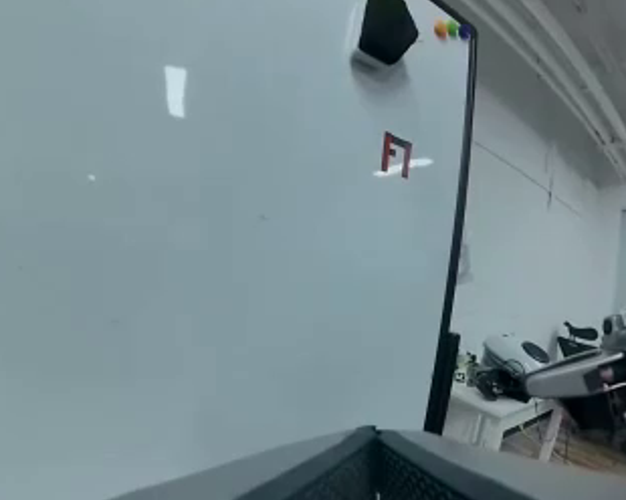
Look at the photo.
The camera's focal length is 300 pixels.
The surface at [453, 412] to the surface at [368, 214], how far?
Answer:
1320 millimetres
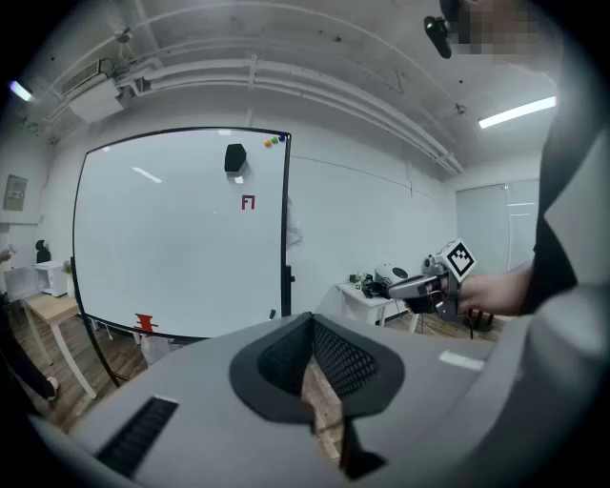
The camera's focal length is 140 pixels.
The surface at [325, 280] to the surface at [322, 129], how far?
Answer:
1852 millimetres
